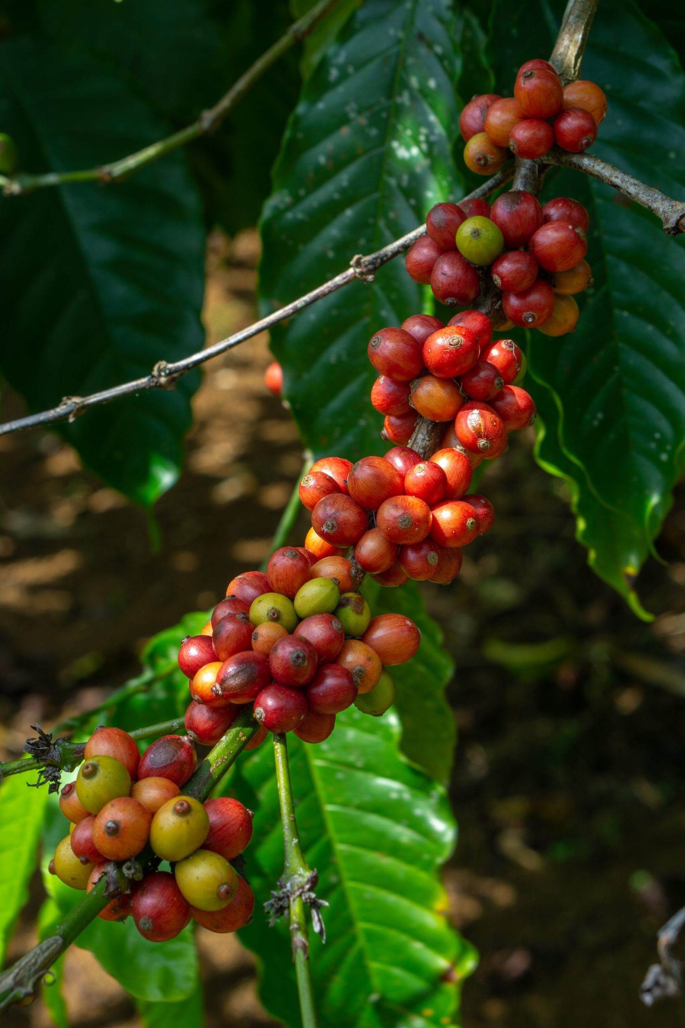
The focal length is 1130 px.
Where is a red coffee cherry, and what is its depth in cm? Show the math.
Location: (159, 907)
Opposite edges: (153, 873), (165, 941)
Apparent span = √((165 - 153)² + (941 - 873)²) = 69 px
Physical span ≈ 1.4 cm
Depth = focal length · physical span / apparent span = 1130 · 1.4 / 69 = 22.9 cm
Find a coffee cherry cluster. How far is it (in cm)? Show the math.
Location: (294, 647)
Opposite edges: (187, 710), (368, 606)
Apparent span = √((368 - 187)² + (710 - 606)²) = 209 px
Physical span ≈ 4.7 cm
Depth = focal length · physical span / apparent span = 1130 · 4.7 / 209 = 25.4 cm
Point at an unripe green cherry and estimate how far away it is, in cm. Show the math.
Location: (206, 880)
Opposite edges: (179, 861), (231, 898)
Apparent span = √((231 - 179)² + (898 - 861)²) = 64 px
Physical span ≈ 1.3 cm
Depth = focal length · physical span / apparent span = 1130 · 1.3 / 64 = 23.0 cm
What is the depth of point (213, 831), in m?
0.24
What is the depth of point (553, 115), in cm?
29.9
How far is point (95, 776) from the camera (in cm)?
23.8
